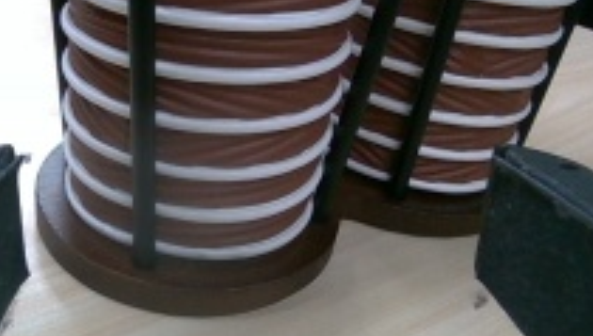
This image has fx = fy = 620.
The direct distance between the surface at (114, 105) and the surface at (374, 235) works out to 4.6 inches.
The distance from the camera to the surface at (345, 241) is 9.0 inches.
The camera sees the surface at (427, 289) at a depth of 8.5 inches.
